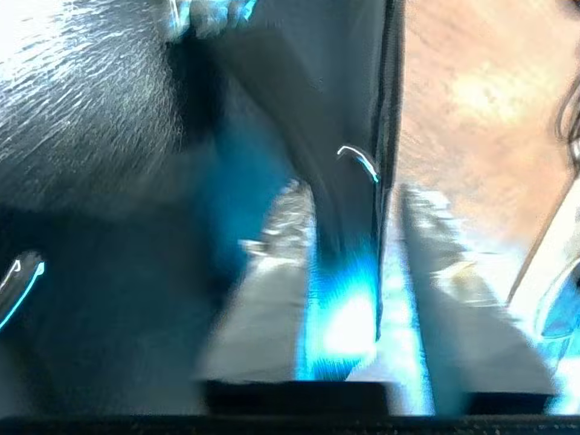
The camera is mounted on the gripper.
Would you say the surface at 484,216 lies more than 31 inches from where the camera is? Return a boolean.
false

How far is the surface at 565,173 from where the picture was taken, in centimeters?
63.2 centimeters

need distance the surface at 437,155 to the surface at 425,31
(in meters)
0.146 meters

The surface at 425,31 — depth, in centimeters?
40.6 centimeters

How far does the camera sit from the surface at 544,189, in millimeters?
625 millimeters

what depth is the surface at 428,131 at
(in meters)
0.460 meters

